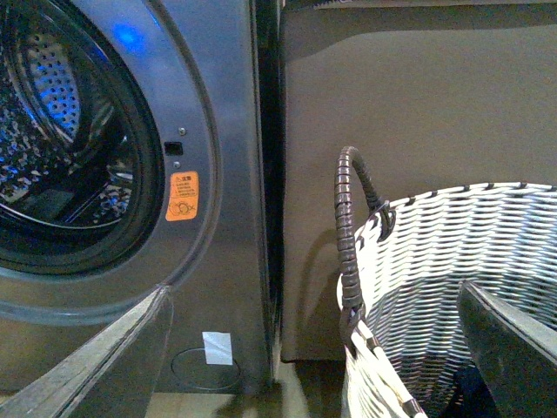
(1) Distance between end-effector fingertips and the woven basket seen at (418,252) (cm)? Tell me briefly.
Solution: Something like 31.6cm.
